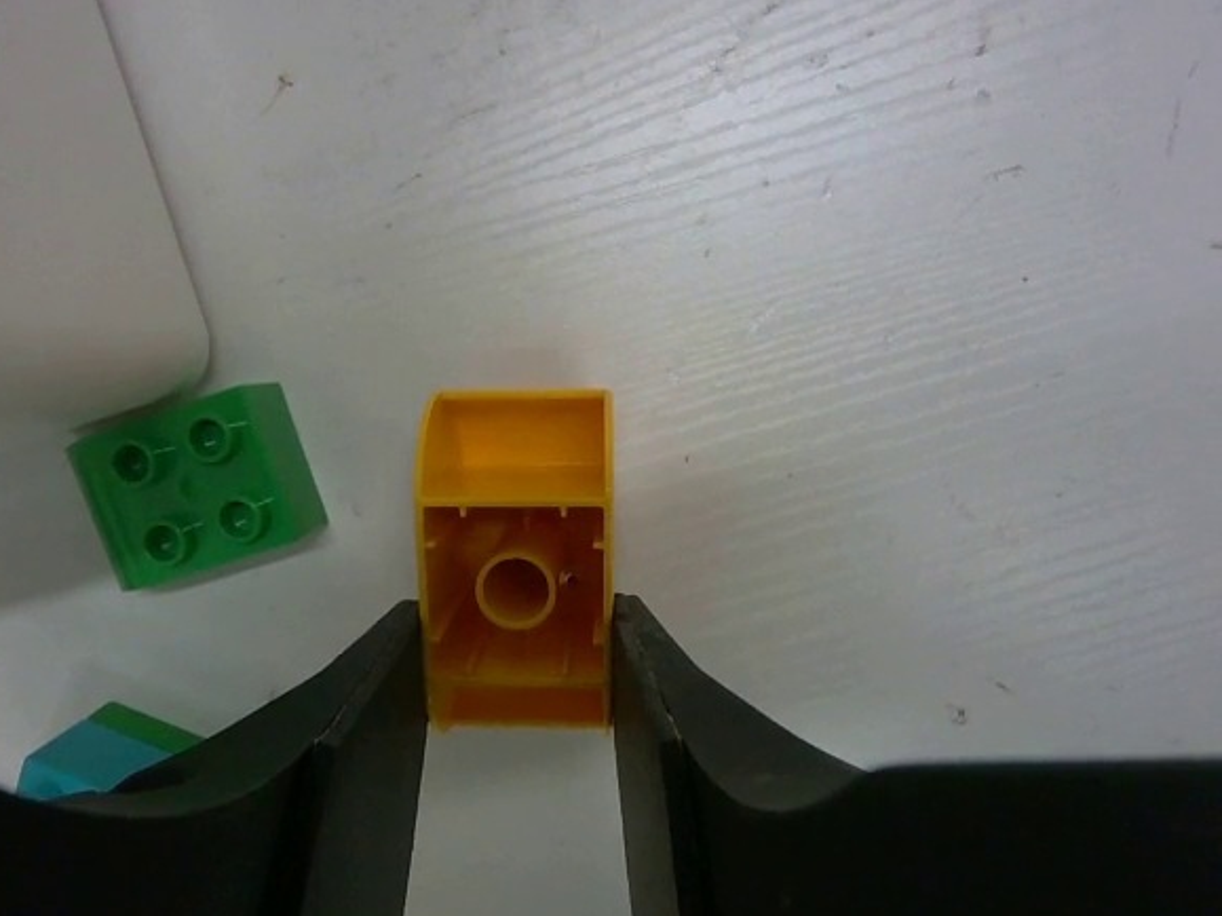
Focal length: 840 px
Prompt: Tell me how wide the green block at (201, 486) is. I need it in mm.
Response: Roughly 43 mm.

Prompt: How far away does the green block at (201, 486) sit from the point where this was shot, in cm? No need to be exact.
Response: Roughly 16 cm.

